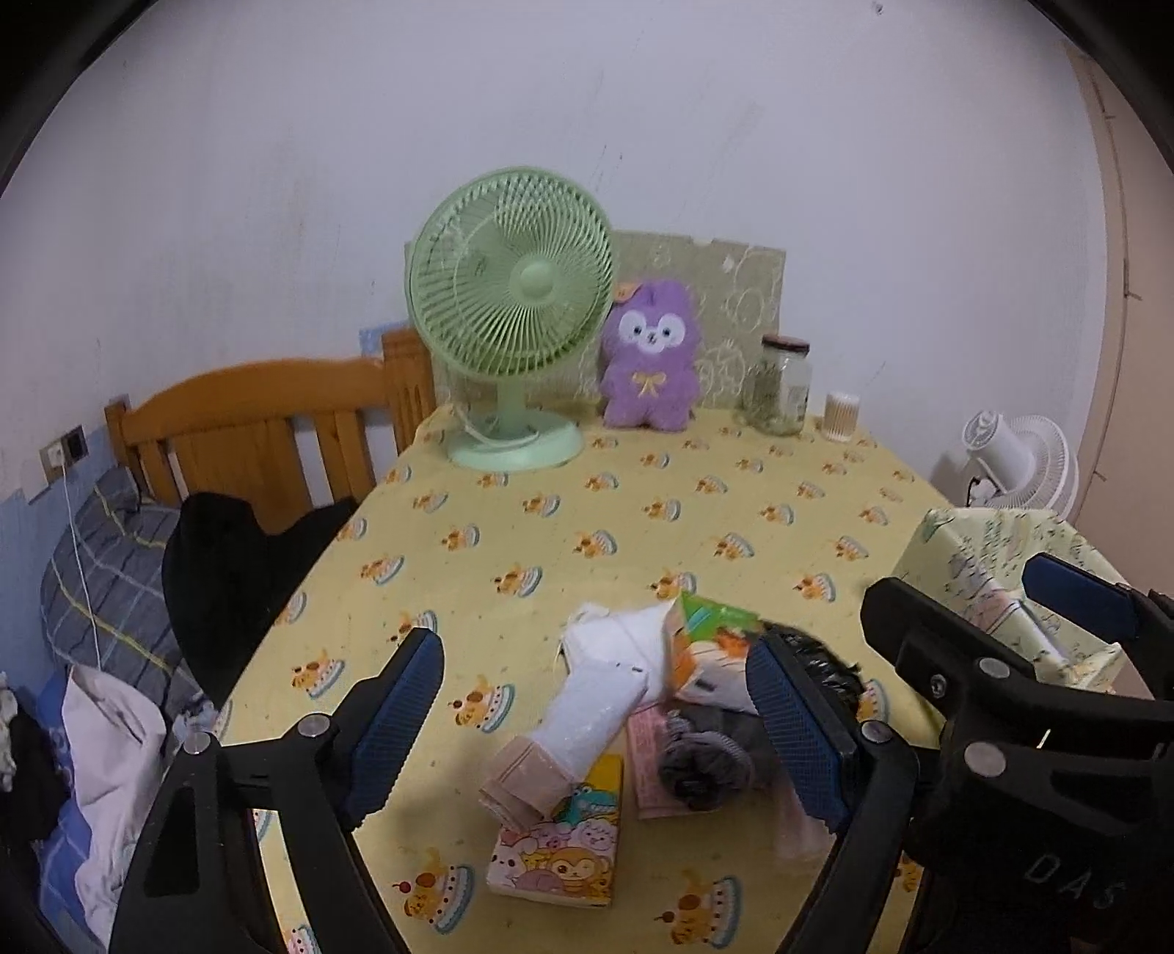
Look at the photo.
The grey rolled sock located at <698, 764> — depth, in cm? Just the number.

16.6

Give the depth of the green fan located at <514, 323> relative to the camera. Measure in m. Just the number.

0.384

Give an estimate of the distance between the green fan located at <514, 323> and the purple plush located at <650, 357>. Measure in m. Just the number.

0.248

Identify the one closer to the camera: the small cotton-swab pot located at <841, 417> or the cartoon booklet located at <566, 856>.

cartoon booklet

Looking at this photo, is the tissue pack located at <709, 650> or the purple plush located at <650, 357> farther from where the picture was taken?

purple plush

